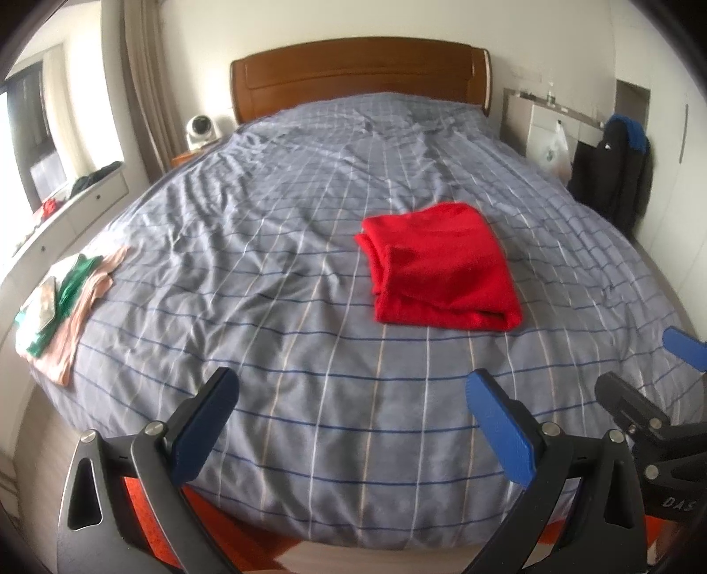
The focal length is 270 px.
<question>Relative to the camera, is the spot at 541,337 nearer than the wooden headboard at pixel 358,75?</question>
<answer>Yes</answer>
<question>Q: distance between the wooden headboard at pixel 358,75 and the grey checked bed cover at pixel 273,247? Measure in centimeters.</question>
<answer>155.4 centimeters</answer>
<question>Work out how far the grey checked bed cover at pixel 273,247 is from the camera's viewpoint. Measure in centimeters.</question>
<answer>41.6 centimeters</answer>
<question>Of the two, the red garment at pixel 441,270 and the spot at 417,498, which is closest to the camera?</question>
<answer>The spot at 417,498</answer>
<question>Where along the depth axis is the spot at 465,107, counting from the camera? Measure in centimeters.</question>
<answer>121.2 centimeters</answer>
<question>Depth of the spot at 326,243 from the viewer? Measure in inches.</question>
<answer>16.2 inches</answer>
